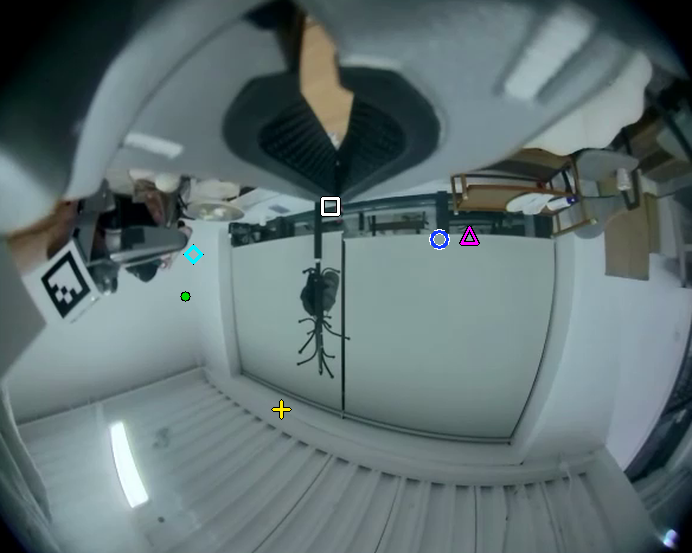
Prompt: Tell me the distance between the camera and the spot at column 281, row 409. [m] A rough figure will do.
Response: Roughly 1.7 metres

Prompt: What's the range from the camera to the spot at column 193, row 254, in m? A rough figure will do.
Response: Roughly 2.6 metres

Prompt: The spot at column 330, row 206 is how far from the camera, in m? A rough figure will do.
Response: Roughly 1.8 metres

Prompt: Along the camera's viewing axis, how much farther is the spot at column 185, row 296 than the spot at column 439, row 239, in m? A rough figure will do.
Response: Roughly 1.3 metres

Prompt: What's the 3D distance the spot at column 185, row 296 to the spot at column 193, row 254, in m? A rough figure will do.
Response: Roughly 0.8 metres

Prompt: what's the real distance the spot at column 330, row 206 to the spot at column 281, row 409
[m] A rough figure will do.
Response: Roughly 2.3 metres

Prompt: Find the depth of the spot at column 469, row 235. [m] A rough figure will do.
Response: Roughly 1.2 metres

